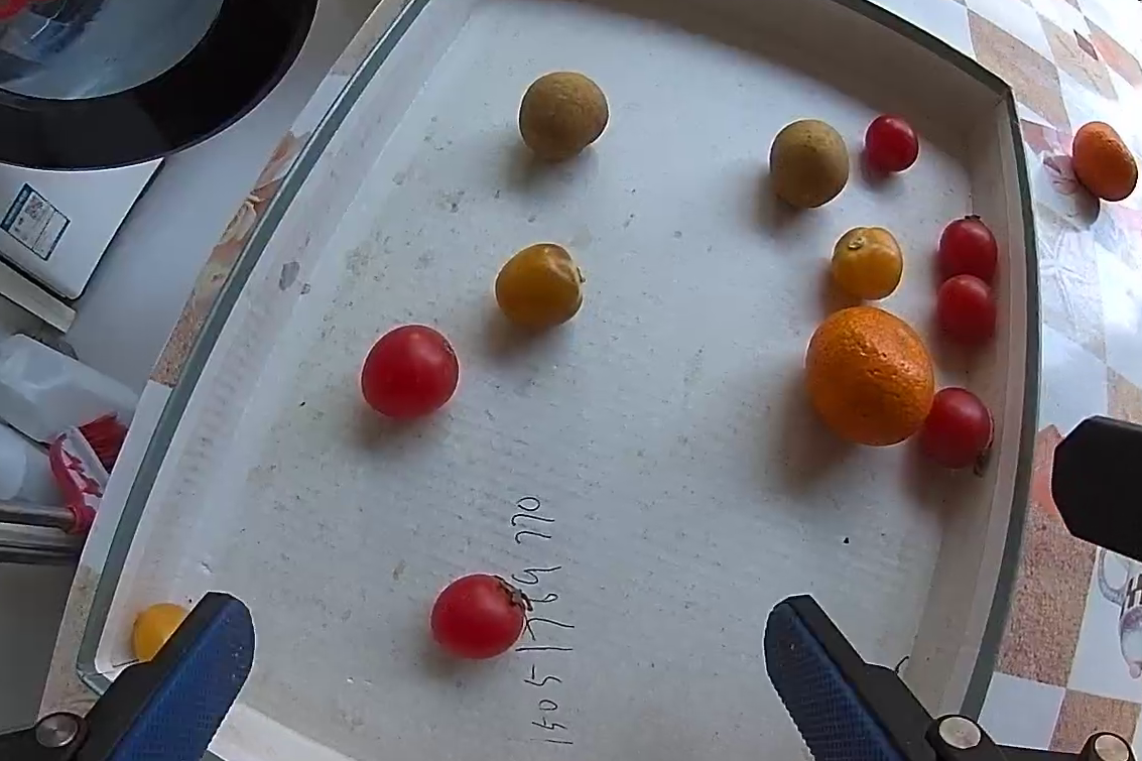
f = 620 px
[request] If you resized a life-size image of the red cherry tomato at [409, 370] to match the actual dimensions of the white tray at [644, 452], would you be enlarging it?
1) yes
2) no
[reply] 1) yes
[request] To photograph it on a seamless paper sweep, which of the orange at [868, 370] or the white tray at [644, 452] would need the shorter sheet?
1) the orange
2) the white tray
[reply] 1) the orange
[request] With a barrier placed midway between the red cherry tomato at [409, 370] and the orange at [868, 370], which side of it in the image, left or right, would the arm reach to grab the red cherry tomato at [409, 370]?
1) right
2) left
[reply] 2) left
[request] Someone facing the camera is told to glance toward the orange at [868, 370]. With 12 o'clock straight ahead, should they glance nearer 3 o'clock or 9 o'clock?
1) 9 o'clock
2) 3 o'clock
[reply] 1) 9 o'clock
